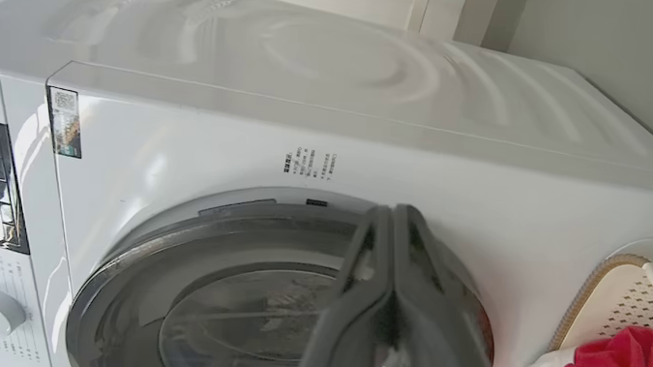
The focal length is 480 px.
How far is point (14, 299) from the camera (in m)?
0.516
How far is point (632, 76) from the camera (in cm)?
71.2
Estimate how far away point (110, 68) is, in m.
0.439
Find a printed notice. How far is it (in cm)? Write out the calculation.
Position in the image: (307, 164)
Edges: (285, 159), (334, 167)
Size in the image = sqrt((334 - 285)^2 + (167 - 159)^2) = 50 px
Real size ≈ 4.6 cm
Depth = focal length * real size / size in the image = 480 * 4.6 / 50 = 44.2 cm
